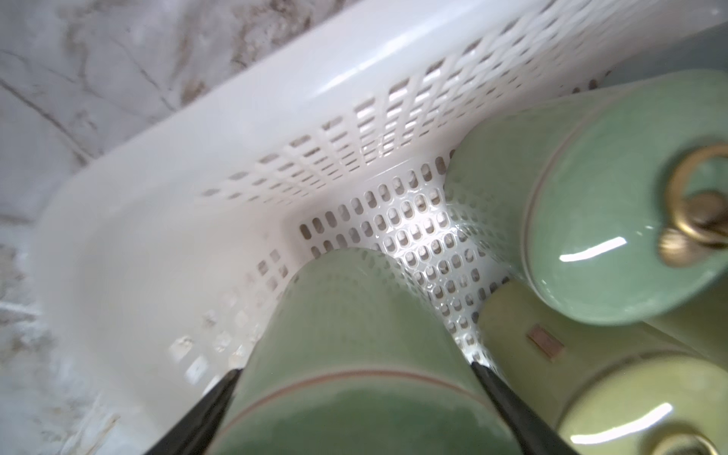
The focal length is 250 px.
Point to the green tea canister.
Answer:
[346,315]

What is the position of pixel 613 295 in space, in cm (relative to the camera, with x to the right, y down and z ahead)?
(8.1, 1.8, 8.2)

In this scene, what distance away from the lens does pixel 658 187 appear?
7.3 centimetres

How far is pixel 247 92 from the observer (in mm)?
54

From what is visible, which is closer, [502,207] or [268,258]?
[502,207]

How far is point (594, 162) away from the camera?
77 millimetres

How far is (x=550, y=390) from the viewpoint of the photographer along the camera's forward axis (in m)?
0.123

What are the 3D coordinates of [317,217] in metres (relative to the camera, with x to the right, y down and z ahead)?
(-0.027, -0.011, 0.162)

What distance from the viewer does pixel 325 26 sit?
0.172 feet

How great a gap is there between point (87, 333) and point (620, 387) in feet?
0.619

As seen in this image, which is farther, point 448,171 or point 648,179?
point 448,171

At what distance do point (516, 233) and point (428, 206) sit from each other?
7.5 centimetres

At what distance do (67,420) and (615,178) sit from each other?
0.381 meters

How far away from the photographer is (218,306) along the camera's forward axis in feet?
0.350

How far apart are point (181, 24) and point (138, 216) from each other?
5.19 inches

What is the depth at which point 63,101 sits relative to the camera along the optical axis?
14.6 centimetres

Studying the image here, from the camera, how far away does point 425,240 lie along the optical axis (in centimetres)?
17.2

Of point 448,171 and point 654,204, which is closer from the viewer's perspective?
point 654,204
